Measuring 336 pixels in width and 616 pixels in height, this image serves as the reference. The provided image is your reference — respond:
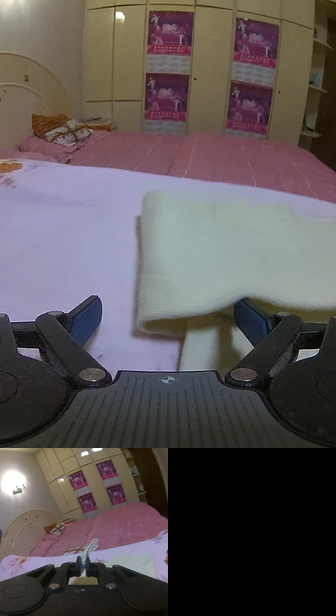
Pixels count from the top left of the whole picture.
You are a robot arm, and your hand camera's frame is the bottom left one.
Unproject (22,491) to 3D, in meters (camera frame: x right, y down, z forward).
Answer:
(-1.179, -0.795, 1.461)

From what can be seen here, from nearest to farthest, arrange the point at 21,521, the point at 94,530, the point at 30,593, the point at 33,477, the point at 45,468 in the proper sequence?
the point at 30,593 < the point at 94,530 < the point at 21,521 < the point at 33,477 < the point at 45,468

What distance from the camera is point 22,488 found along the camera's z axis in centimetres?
143.8

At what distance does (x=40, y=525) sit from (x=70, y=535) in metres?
0.691

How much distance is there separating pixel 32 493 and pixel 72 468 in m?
1.092

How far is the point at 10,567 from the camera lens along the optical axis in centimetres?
47.5

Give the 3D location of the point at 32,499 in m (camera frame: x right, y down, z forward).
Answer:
(-1.043, -0.689, 1.703)

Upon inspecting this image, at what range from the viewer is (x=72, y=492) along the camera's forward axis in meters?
2.245

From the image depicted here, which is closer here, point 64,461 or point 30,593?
point 30,593

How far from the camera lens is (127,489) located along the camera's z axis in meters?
1.931

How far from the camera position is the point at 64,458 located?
6.041ft

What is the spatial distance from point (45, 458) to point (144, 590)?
9.659 feet

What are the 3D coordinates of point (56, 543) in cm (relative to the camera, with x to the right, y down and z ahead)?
(-41.7, 16.9, 141.1)

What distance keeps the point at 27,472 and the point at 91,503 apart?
1729 mm

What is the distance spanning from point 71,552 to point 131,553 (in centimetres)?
81.1

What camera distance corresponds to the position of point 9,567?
486 millimetres

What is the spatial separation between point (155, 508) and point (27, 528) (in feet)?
10.245

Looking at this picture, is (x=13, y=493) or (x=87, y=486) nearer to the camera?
(x=13, y=493)

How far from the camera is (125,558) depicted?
26.5 centimetres

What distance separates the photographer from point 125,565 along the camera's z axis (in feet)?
0.796

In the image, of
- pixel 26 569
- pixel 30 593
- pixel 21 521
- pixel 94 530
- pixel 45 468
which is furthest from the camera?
pixel 45 468

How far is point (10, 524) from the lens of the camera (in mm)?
1125

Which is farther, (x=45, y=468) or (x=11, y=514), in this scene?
(x=45, y=468)
